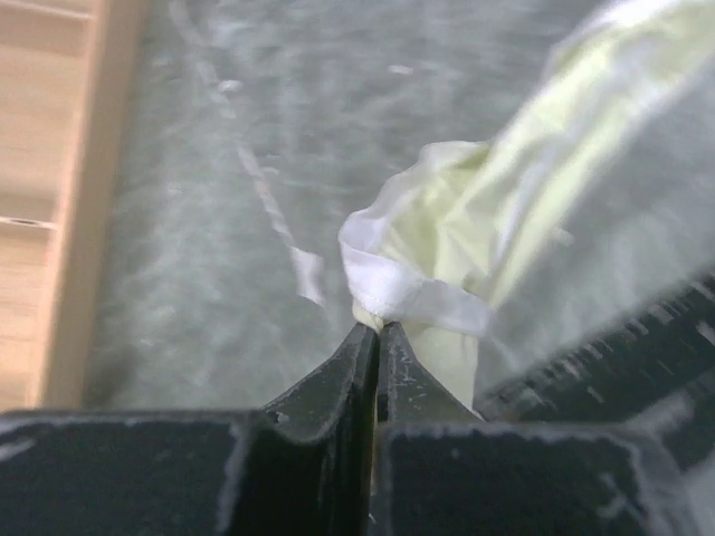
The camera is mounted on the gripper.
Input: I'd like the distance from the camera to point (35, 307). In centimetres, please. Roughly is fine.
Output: 29 cm
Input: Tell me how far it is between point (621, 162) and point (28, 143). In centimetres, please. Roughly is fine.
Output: 39 cm
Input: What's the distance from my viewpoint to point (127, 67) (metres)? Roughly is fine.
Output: 0.30 m
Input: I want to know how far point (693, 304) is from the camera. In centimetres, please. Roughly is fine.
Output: 33 cm
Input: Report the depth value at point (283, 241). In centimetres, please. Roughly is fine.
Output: 31 cm
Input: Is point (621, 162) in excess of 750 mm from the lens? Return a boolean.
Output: false
